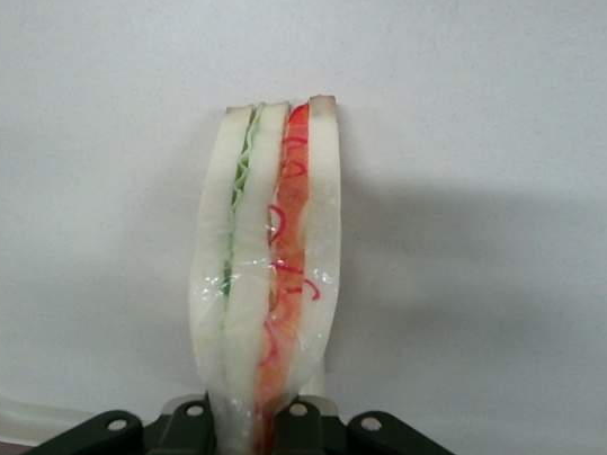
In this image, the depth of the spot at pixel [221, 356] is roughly 12.6 centimeters.
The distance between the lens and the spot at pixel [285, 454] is 9.2 centimeters.
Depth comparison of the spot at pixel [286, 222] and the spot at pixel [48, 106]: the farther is the spot at pixel [48, 106].
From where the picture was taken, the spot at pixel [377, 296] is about 21.6 centimeters away.
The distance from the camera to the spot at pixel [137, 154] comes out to 20.3 centimeters.
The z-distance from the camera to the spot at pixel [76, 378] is 23.6 centimeters.
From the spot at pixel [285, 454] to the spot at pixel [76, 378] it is 19.3 centimeters.
